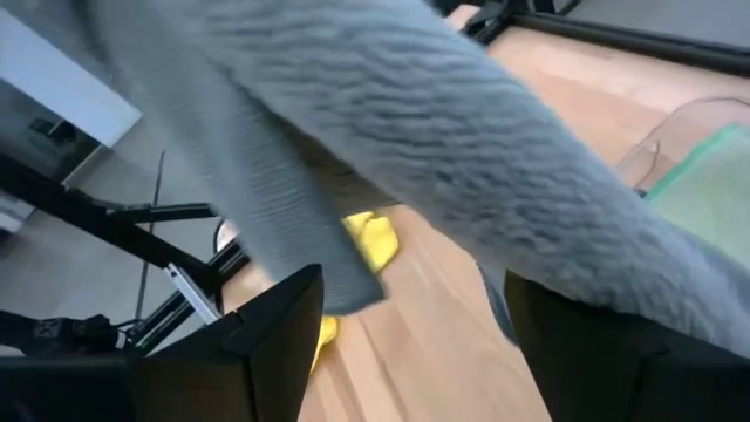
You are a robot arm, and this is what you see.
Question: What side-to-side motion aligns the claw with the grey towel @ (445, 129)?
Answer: 4 millimeters to the right

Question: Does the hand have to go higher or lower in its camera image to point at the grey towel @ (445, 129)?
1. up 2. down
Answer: 1

